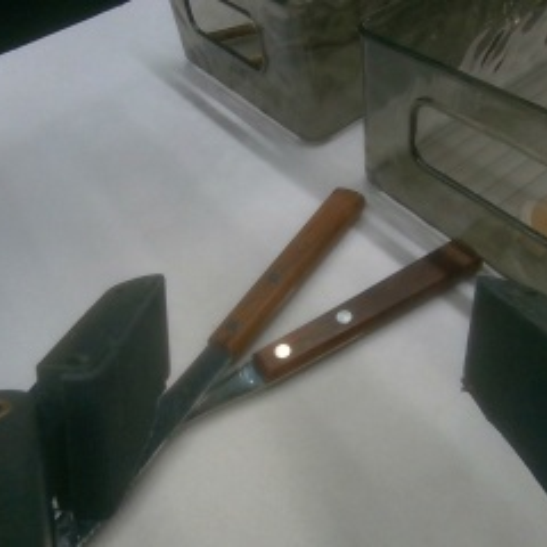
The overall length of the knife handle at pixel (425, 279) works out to 3.8 in.
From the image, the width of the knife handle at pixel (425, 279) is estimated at 0.5 in.
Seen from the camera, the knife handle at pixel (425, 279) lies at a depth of 7.6 in.
